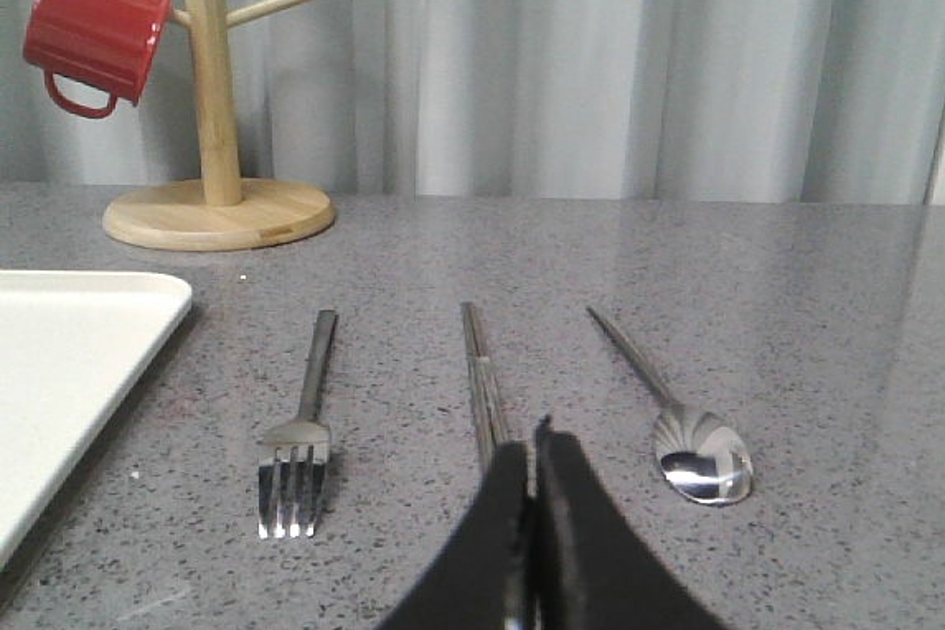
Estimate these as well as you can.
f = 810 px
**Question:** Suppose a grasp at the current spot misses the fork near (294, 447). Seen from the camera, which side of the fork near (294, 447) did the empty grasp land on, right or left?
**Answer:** Right.

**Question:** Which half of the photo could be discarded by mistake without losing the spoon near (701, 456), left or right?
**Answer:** Left.

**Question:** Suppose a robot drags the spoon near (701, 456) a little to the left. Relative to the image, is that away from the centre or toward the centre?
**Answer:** Toward the centre.

